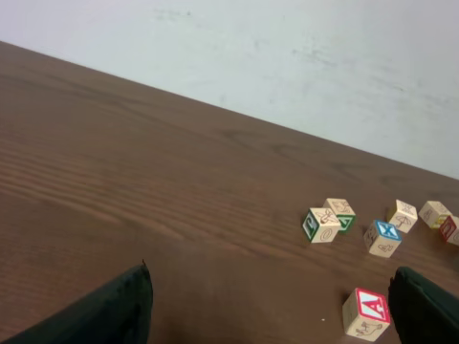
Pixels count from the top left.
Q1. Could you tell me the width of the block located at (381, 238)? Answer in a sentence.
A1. My estimate is 3.8 cm.

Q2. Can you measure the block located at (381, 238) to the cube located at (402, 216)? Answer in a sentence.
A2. It's about 7.5 cm.

